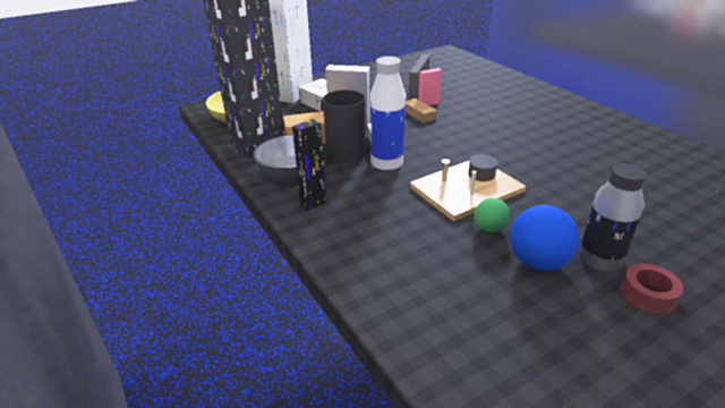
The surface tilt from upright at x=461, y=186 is 90°.
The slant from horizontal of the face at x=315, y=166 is 90°.
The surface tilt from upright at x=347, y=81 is 0°.
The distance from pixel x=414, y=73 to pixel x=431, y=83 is 4 centimeters.
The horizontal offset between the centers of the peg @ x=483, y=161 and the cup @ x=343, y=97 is 20 centimeters.
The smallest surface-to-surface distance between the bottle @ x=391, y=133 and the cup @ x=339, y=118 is 1 centimeter.
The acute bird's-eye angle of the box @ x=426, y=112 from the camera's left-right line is 59°.
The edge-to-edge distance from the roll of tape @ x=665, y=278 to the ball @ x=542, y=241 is 5 centimeters.
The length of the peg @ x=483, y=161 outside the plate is 2 centimeters.
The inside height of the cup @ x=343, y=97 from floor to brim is 8 centimeters.
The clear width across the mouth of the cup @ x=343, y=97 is 6 centimeters.
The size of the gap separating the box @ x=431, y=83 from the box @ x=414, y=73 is 2 centimeters.
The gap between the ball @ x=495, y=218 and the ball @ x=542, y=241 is 2 centimeters.
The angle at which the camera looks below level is 35°.
